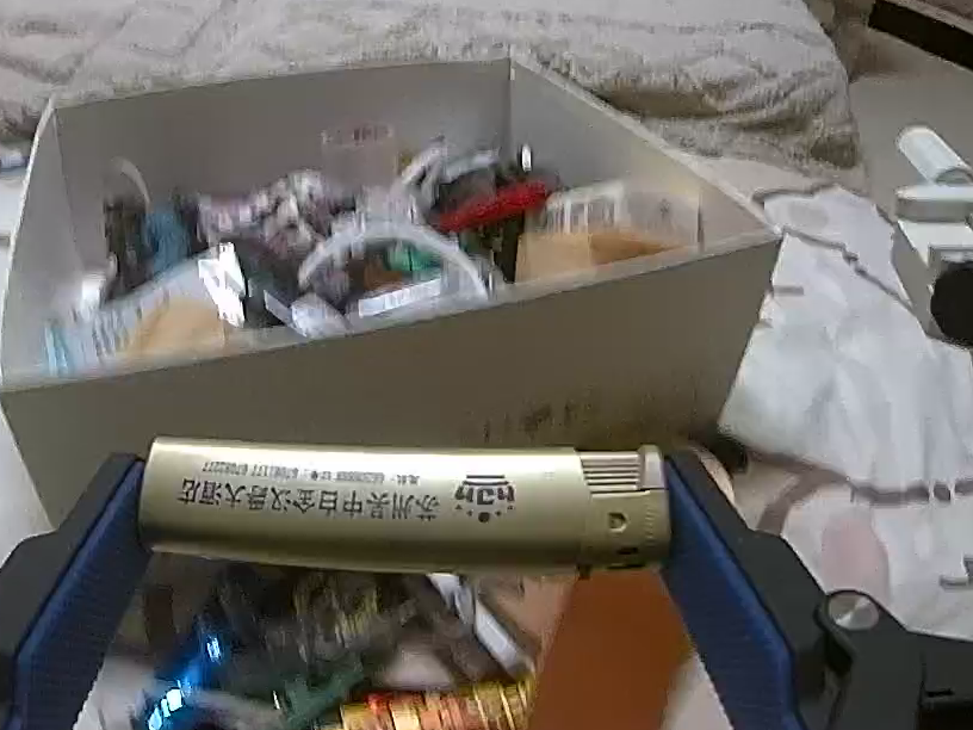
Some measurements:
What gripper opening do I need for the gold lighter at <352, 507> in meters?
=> ~0.018 m
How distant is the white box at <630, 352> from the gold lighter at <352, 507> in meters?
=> ~0.197 m
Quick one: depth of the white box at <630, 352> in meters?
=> ~0.274 m
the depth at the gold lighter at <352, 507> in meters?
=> ~0.102 m
